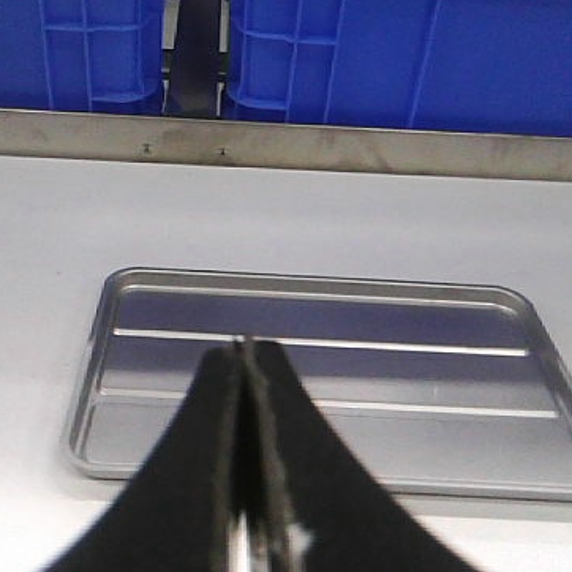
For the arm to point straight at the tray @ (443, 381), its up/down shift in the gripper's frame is 15.3 cm down.
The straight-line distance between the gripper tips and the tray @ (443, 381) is 29.5 cm.
